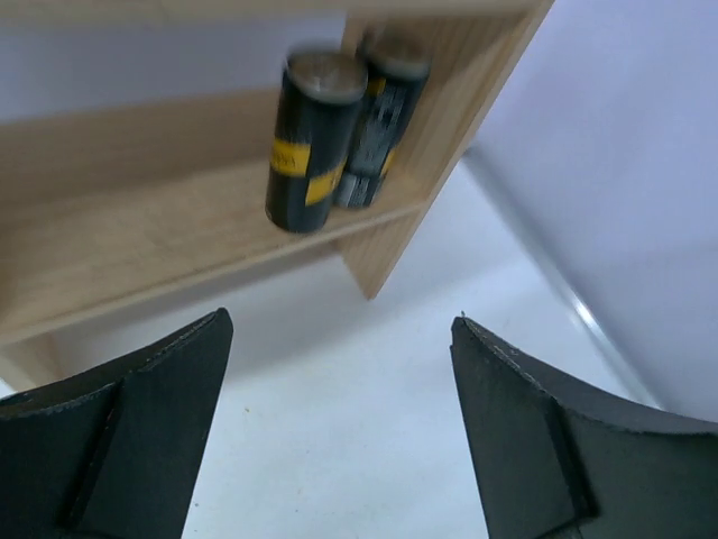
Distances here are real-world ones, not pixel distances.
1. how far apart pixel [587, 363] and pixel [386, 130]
53.0 centimetres
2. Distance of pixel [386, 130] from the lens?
Pixel [386, 130] sits about 33.6 centimetres away.
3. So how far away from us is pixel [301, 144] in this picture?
I'd estimate 29.6 centimetres.
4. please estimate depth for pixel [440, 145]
Looks like 40.9 centimetres.
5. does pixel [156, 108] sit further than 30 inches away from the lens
nope
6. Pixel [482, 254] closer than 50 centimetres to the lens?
nope
